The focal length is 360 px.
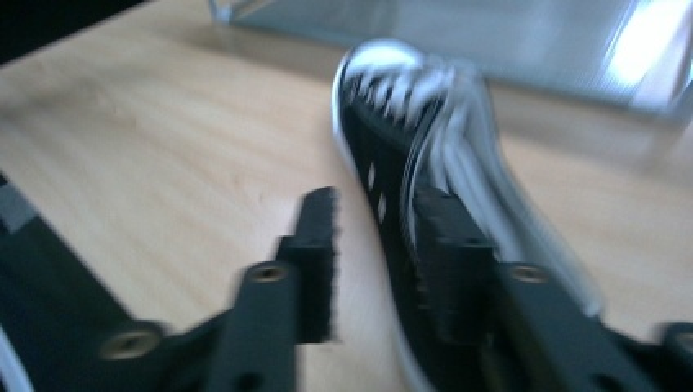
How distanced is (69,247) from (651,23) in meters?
0.493

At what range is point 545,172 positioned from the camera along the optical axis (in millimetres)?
217

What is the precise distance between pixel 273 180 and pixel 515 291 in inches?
7.92

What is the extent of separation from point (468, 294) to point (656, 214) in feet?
0.591

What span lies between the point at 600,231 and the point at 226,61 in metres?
0.363

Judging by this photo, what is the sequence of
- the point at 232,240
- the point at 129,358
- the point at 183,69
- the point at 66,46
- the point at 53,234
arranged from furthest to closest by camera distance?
the point at 66,46
the point at 183,69
the point at 53,234
the point at 232,240
the point at 129,358

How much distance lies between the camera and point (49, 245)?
0.234m

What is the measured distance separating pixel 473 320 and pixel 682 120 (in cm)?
25.4

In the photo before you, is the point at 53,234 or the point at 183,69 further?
the point at 183,69

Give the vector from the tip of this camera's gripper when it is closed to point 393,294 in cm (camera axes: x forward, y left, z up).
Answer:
(5.6, -1.4, -3.8)

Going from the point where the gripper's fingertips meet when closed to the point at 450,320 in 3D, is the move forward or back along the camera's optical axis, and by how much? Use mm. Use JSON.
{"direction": "back", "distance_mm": 35}

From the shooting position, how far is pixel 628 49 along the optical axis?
29.0 centimetres

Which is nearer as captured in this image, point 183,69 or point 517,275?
point 517,275

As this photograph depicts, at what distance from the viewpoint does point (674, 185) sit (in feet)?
0.653

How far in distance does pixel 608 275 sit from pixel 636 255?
0.79 inches

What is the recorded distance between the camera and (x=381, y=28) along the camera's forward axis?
37.4 centimetres

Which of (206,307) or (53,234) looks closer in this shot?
(206,307)

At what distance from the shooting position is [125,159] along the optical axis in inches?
11.31

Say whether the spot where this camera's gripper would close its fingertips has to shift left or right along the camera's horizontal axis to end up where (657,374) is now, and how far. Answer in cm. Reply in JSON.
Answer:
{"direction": "right", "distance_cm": 4.0}

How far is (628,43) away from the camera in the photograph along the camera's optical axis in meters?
0.295

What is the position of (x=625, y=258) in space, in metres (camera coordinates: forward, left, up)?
(0.175, -0.139, -0.031)

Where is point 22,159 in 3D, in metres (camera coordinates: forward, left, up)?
(0.308, 0.283, 0.033)

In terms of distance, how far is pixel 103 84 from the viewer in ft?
1.255

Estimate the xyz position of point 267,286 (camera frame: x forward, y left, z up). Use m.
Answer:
(0.066, 0.015, -0.017)

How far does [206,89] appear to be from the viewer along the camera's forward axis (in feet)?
1.127

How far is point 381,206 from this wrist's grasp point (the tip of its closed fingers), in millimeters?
66

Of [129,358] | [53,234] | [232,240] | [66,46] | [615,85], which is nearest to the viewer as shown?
[129,358]
